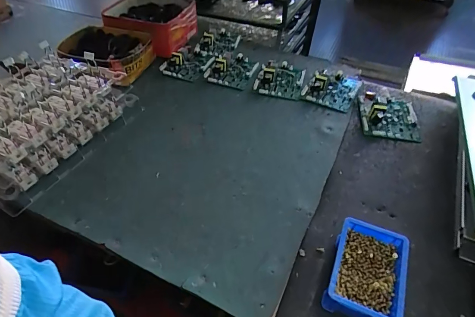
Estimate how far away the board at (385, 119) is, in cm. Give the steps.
Edges: (359, 116), (417, 117)
Real span ≈ 14.0 cm
Span in the image = √((417 - 359)² + (117 - 116)²) = 58 px
Focal length ≈ 330 px
Distance from the camera = focal length × real span / span in the image = 330 × 14.0 / 58 = 79.7 cm
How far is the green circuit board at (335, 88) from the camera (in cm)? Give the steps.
Edges: (309, 81), (355, 97)
Real span ≈ 12.9 cm
Span in the image = √((355 - 309)² + (97 - 81)²) = 49 px
Distance from the camera = focal length × real span / span in the image = 330 × 12.9 / 49 = 86.9 cm
